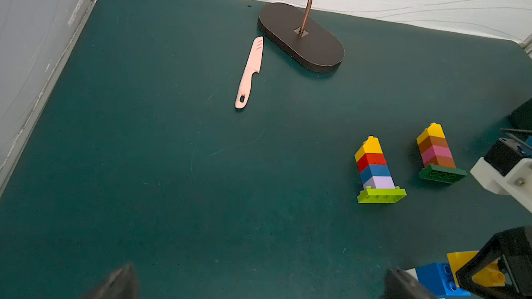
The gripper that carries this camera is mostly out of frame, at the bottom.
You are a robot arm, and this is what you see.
(1) With respect to the gripper, is the blue square lego brick at (374, 170) located on the left or on the right?
Solution: right
(2) how far is the hand from the yellow plastic lego brick at (489, 277) at the finger tips
Answer in cm.
Solution: around 29.4 centimetres
(3) From the fingertips, how far forward (along the gripper axis) is the blue square lego brick at (374, 170), in cm?
Solution: around 27.2 centimetres
